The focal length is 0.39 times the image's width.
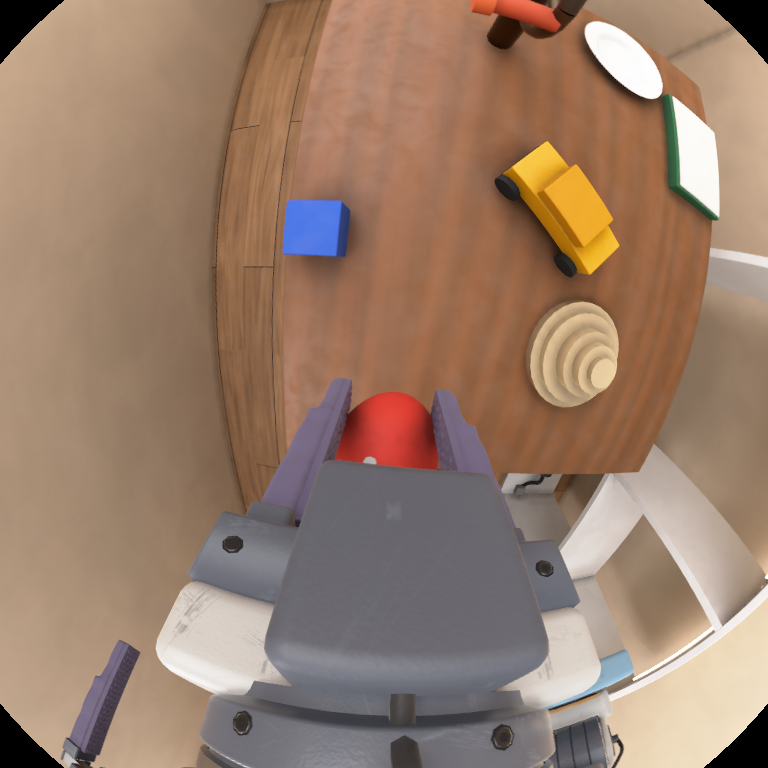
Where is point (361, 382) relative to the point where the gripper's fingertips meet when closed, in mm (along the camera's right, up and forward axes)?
(-32, 10, 204)

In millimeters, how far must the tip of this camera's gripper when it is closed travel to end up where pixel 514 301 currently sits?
239

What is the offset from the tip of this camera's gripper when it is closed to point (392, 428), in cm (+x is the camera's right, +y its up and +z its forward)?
(-0.1, -1.3, -3.0)

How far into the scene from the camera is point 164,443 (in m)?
0.903

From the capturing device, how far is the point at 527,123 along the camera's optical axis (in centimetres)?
23.2

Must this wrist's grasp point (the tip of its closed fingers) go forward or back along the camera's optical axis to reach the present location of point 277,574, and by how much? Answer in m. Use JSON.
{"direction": "back", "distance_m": 0.122}

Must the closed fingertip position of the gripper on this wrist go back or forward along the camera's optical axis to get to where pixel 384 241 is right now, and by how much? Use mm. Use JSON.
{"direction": "forward", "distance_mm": 136}

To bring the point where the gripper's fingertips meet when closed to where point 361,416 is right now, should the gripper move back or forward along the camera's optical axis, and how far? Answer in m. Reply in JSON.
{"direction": "back", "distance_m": 0.022}

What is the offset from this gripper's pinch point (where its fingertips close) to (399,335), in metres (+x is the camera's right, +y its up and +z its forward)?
(0.013, 0.064, 0.179)

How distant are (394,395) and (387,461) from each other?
35mm

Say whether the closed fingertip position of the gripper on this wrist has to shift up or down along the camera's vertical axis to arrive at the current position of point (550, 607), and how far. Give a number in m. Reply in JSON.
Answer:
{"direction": "down", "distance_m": 0.037}

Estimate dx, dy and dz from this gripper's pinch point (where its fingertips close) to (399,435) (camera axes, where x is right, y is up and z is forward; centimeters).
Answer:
(0.3, -1.6, -3.1)

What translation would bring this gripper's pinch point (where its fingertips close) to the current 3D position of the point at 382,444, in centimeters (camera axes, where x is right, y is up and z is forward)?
(-0.5, -2.0, -3.2)

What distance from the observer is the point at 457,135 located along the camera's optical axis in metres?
0.249

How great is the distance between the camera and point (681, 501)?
1.656ft

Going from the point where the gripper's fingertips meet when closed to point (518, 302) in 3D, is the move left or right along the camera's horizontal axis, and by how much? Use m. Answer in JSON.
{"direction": "right", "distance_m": 0.155}

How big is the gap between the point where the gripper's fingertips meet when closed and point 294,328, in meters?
0.225

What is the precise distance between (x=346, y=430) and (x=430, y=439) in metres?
0.042

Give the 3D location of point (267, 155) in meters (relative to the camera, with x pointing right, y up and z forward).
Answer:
(-0.464, 0.910, 0.894)
